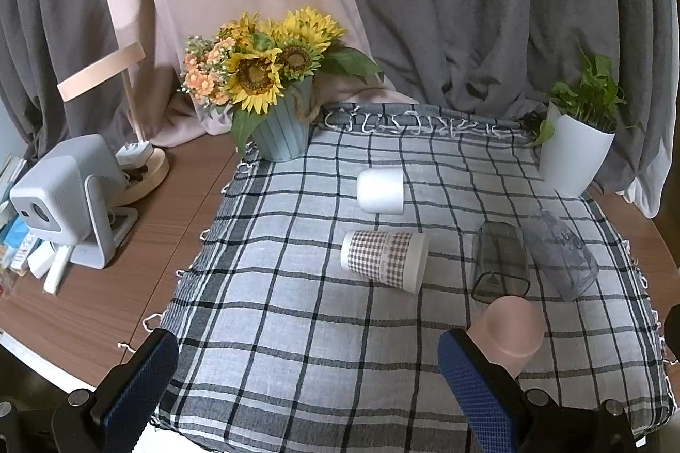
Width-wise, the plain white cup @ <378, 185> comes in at 0.065 meters.
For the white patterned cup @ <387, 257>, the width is 0.058 meters.
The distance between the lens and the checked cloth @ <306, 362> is 0.320 meters.
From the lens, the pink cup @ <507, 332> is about 0.206 meters away.
